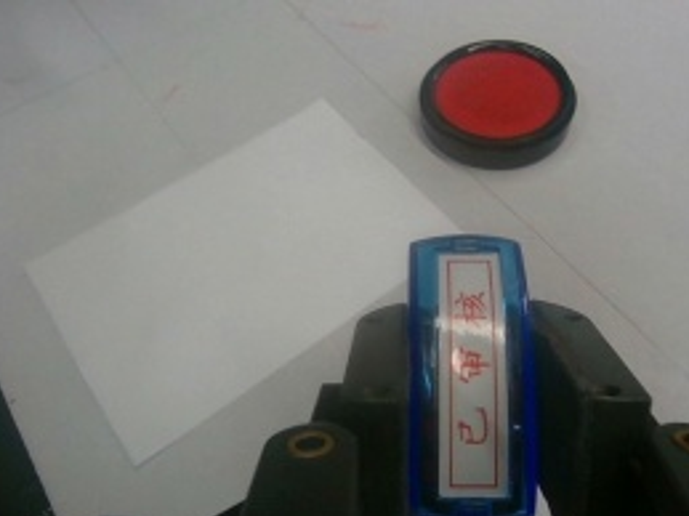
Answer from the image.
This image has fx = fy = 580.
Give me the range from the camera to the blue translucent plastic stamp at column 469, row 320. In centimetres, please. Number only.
9.2
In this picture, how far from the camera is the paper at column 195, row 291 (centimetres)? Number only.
22.8
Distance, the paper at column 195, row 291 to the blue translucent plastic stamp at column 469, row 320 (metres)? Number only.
0.167
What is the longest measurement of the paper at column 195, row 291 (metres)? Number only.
0.149
